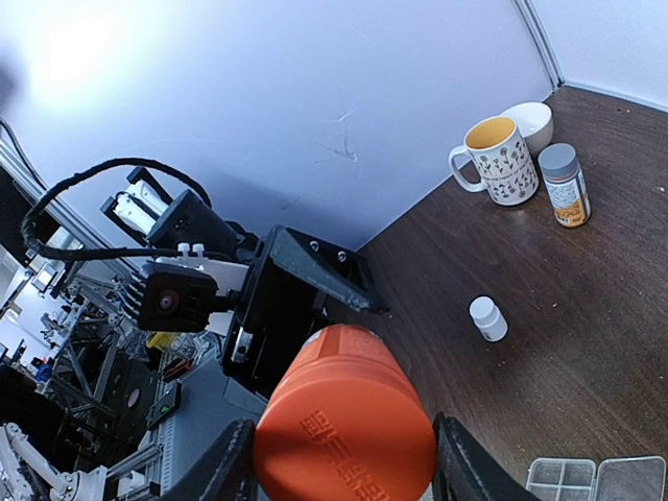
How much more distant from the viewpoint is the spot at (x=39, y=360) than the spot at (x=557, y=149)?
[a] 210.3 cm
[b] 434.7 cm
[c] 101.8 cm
a
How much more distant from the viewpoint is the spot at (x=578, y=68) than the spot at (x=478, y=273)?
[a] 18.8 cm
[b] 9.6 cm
b
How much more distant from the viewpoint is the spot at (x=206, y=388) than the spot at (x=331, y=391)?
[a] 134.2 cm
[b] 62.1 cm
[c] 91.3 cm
b
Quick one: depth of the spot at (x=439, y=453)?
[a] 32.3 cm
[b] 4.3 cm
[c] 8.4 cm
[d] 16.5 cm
c
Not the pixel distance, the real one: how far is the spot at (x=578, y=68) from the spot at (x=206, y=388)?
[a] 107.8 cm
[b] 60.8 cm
a
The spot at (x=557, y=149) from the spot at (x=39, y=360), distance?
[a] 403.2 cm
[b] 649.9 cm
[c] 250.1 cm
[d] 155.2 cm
a
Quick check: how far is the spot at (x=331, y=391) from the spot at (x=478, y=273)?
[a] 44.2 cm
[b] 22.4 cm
a
